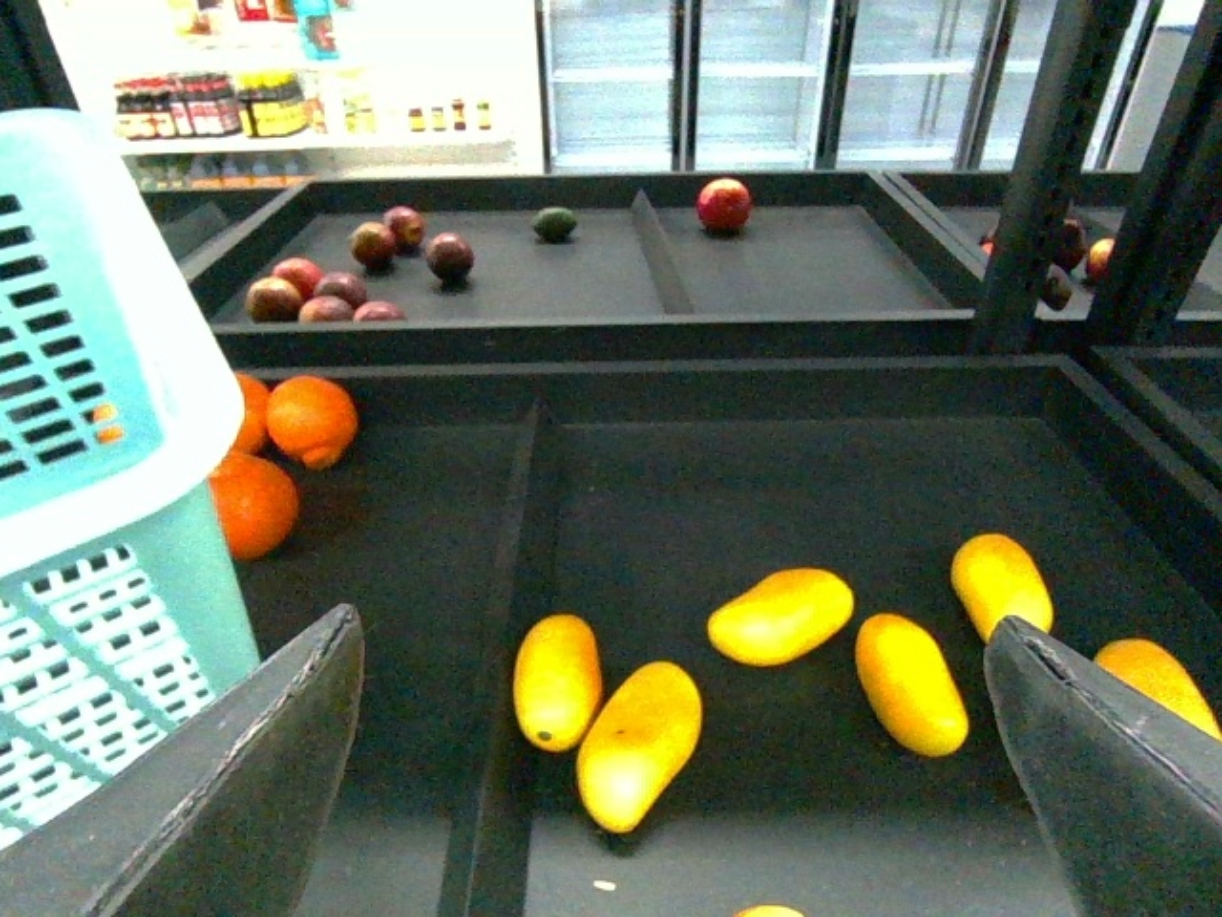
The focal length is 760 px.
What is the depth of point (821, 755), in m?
0.532
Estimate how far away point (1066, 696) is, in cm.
8.5
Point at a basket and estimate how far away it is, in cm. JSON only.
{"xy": [98, 384], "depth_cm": 42.2}
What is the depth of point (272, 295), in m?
1.089
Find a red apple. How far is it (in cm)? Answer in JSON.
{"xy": [722, 205], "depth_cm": 142.0}
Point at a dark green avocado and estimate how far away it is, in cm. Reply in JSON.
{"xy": [554, 224], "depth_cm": 142.8}
